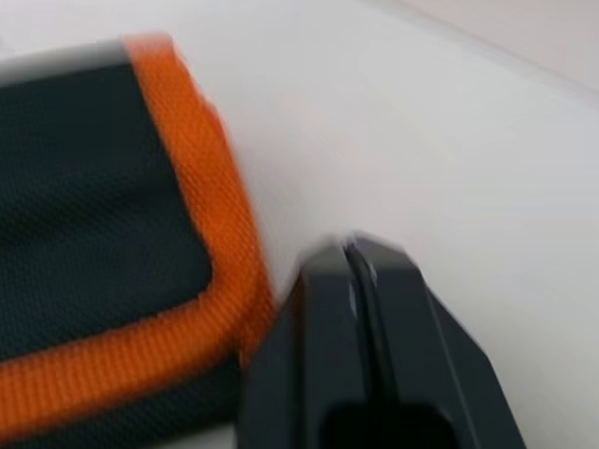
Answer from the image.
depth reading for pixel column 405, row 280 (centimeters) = 7.1
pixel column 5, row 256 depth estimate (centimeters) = 8.8
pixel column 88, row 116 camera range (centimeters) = 10.2
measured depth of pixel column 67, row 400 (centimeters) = 7.7
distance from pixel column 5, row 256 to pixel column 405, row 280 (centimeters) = 6.9
